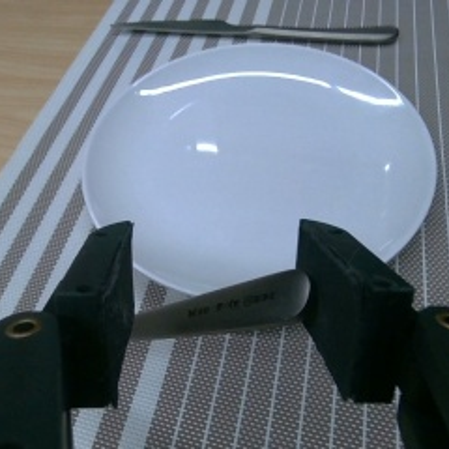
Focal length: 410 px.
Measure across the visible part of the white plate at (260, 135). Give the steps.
Physical size: about 20.0 cm
Opposite edges: (86, 192), (426, 131)
Apparent size = sqrt((426 - 86)^2 + (192 - 131)^2) = 345 px
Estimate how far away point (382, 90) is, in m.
0.256
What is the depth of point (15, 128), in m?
0.303
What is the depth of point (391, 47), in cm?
30.3
